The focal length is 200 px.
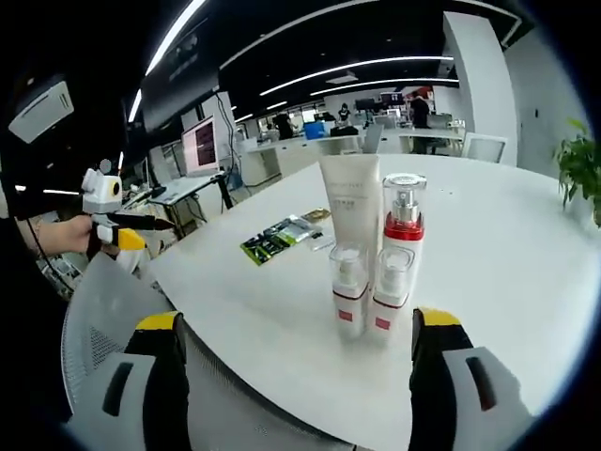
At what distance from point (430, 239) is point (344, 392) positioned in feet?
0.992

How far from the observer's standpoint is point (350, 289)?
15.7 centimetres

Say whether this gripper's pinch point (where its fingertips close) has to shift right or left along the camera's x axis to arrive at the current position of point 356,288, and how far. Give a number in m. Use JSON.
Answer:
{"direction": "right", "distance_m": 0.038}

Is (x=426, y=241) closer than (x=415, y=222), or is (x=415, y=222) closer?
(x=415, y=222)

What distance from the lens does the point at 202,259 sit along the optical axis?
0.435 meters

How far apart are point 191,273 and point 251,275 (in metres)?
0.159

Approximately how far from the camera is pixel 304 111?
5.000 m

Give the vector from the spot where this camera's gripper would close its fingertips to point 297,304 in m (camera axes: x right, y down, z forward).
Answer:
(-0.012, 0.057, 0.140)

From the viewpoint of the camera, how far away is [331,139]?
247.7 cm

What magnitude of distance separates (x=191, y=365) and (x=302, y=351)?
0.161 meters

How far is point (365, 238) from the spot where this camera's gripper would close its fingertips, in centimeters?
9.3

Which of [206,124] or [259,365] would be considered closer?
[259,365]

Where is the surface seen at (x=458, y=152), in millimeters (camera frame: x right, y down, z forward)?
(2578, -1178, 2231)

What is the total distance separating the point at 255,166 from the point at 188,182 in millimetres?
3120

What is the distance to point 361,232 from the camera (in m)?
0.188

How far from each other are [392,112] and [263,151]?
3448mm

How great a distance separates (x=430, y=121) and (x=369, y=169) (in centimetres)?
401.2

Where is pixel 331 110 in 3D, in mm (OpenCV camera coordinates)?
(994, -3346, 4983)

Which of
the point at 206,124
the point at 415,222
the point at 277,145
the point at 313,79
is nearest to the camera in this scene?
the point at 415,222

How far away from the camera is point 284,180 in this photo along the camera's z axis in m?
0.903

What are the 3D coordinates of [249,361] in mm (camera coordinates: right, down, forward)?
(-59, 164, 196)

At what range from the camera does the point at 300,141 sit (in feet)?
9.375

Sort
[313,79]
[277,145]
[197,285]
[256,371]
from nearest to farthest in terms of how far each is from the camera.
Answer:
[256,371]
[197,285]
[277,145]
[313,79]

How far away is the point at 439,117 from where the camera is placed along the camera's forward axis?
2.660 meters

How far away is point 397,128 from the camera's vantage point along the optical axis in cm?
272.9

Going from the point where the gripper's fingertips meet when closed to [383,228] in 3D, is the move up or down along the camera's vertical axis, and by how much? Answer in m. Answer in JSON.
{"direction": "up", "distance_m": 0.053}

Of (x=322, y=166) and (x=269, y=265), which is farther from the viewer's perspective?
(x=269, y=265)
